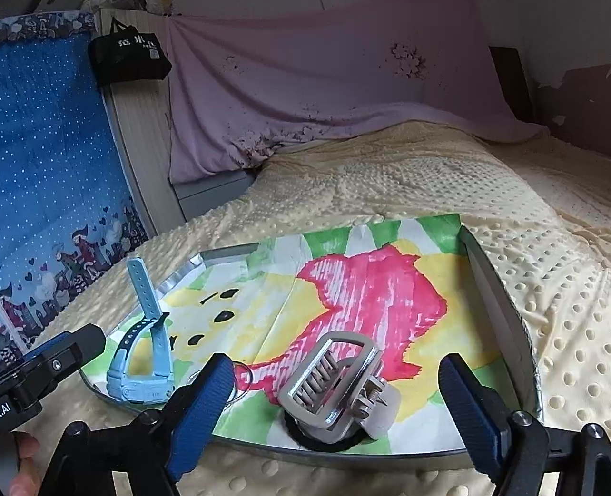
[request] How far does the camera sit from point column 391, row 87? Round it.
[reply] 124 cm
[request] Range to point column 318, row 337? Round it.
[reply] 22 cm
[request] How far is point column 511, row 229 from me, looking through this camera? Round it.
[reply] 29 cm
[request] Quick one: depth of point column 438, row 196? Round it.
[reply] 45 cm
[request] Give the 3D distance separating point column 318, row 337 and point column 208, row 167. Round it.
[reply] 121 cm
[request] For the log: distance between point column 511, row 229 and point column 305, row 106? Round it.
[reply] 118 cm
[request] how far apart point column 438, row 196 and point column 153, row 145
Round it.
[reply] 134 cm
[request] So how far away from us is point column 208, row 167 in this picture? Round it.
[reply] 125 cm
